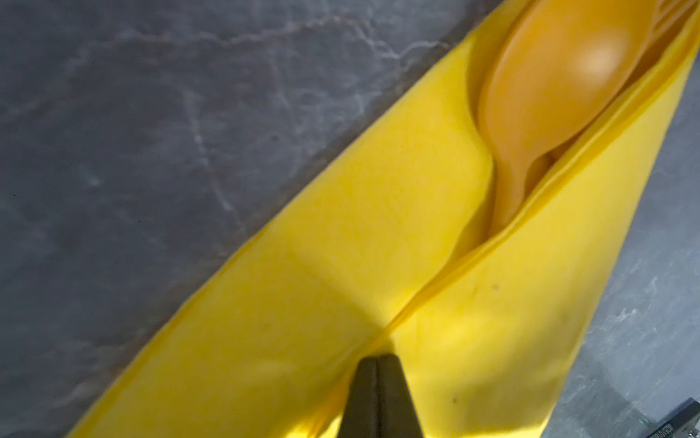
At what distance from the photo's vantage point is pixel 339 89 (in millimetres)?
63

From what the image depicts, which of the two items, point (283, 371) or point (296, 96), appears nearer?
point (296, 96)

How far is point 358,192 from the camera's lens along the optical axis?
7.2 cm

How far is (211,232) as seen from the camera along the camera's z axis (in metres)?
0.07

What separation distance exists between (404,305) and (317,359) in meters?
0.03

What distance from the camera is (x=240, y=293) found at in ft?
0.23

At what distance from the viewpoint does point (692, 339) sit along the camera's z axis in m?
0.24

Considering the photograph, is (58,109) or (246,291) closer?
(58,109)

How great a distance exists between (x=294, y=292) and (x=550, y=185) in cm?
7.4

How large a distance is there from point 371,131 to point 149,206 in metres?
0.04

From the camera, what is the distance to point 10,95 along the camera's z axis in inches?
1.86

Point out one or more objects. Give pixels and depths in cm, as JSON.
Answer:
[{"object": "spoon", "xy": [568, 52], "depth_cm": 6.8}]

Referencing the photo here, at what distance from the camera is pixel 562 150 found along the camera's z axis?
0.08 m

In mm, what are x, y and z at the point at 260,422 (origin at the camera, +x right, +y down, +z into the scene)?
(-22, 48, 85)

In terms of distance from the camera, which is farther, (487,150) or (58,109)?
(487,150)

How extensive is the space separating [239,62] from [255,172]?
1.9 centimetres

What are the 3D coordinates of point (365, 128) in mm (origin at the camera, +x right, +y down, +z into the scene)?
(4, -19, 68)

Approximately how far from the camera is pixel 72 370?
6.7cm
